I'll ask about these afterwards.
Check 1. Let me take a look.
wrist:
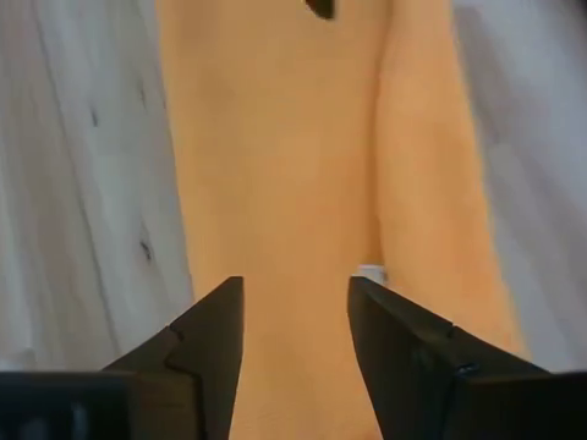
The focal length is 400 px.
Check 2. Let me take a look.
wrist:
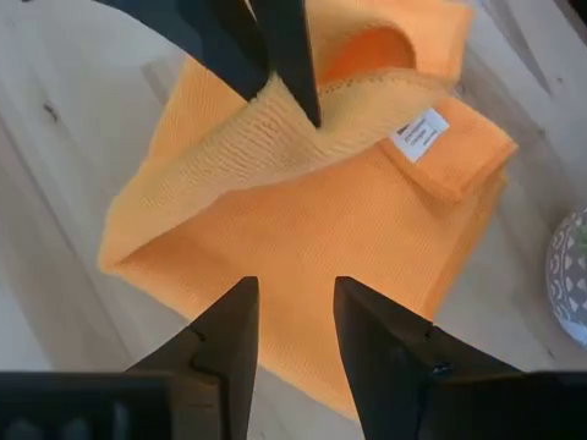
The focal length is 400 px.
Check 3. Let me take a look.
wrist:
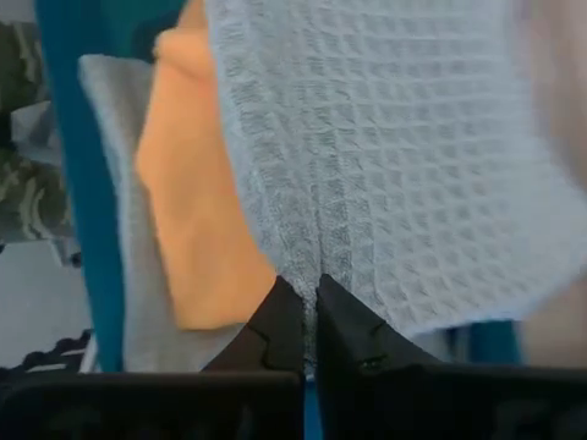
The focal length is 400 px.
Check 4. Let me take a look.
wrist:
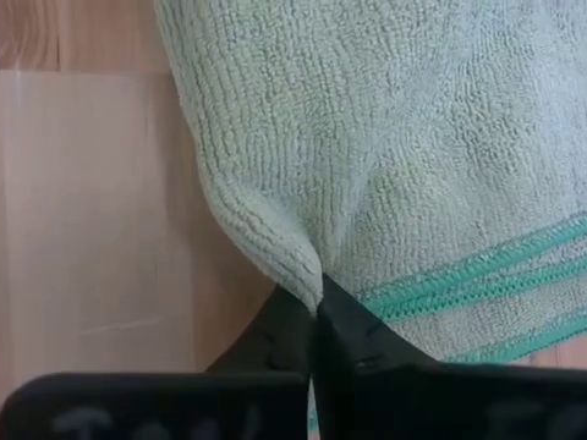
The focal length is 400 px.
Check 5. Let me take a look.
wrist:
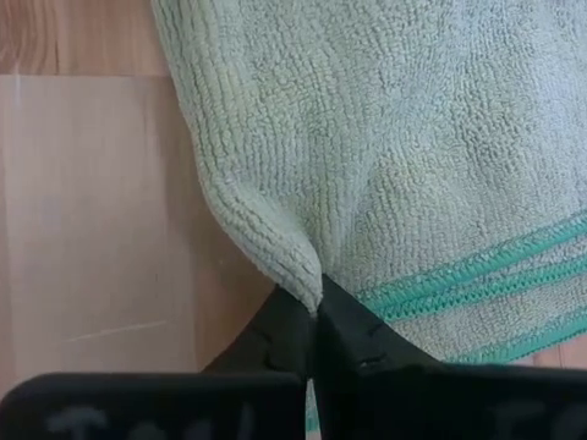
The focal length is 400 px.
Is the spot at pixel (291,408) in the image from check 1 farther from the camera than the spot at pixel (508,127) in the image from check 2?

No.

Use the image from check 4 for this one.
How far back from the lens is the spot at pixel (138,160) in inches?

4.0 inches.

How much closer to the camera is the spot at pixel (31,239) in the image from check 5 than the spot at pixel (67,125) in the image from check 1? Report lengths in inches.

4.0 inches.

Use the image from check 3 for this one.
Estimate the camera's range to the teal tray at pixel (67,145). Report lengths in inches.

8.9 inches.

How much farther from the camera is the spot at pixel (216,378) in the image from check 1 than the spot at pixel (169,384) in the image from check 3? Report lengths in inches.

1.3 inches.

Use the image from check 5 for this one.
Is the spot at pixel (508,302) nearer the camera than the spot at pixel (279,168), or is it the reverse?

The spot at pixel (279,168).

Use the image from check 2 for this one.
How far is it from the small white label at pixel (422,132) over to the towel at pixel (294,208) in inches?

3.0 inches.

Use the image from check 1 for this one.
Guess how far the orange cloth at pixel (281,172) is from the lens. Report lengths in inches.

8.1 inches.

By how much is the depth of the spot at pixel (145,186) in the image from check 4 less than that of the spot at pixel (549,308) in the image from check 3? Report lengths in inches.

4.4 inches.

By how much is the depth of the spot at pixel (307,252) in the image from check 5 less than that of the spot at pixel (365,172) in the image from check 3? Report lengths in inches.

1.0 inches.

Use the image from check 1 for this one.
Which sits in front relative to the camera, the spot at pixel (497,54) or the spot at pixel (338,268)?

The spot at pixel (338,268).

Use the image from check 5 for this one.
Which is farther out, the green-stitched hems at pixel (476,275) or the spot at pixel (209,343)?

The green-stitched hems at pixel (476,275).

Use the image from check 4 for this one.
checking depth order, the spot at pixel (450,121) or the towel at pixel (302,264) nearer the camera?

The towel at pixel (302,264).

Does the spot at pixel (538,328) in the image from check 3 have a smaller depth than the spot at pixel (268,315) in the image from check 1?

No.

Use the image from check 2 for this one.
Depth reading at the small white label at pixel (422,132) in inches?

8.2 inches.

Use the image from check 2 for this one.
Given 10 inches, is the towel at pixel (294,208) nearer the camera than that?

Yes.

